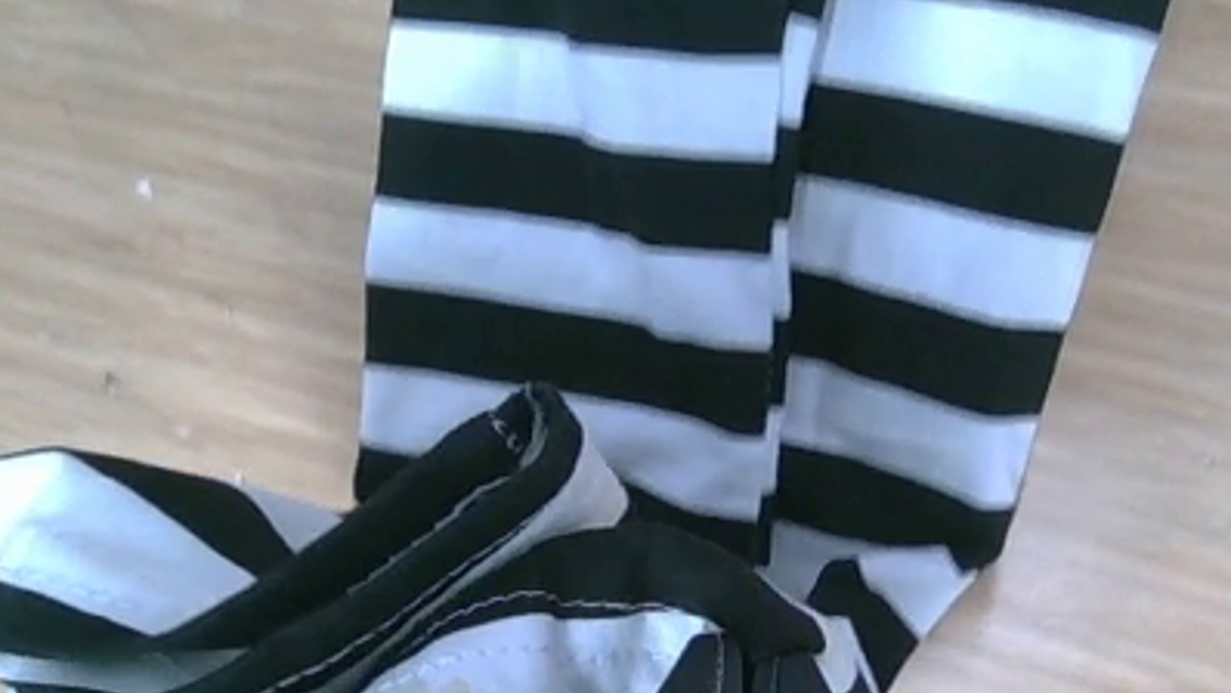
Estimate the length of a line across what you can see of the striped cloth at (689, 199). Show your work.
True size ≈ 15.5 cm
Opposite edges: (378, 173), (1093, 235)
Size in the image = √((1093 - 378)² + (235 - 173)²) = 718 px
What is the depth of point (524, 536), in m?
0.15
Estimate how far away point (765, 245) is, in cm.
24.4
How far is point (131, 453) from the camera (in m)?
0.33
